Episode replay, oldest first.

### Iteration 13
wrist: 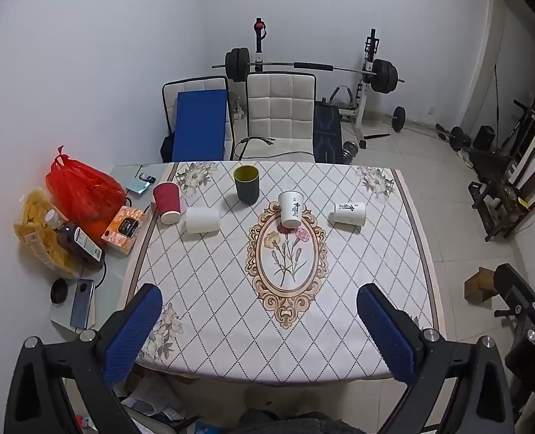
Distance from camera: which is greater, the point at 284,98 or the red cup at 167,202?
The point at 284,98.

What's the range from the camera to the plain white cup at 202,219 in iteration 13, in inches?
About 23.9in.


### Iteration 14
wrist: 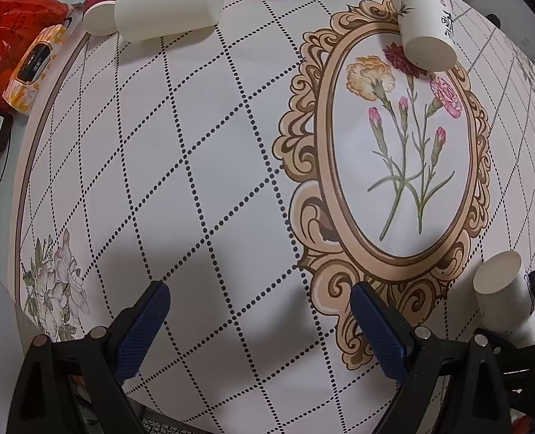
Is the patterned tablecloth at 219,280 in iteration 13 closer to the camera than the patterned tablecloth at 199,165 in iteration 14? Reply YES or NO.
NO.

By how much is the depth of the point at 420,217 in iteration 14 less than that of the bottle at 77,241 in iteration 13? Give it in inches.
12.2in.

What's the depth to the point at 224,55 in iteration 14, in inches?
About 6.6in.

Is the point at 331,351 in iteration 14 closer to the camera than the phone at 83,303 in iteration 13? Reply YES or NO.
YES.

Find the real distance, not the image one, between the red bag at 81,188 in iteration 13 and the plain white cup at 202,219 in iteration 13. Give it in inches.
About 15.5in.

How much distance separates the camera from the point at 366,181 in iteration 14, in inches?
About 6.3in.

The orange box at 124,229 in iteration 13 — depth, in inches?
About 23.4in.

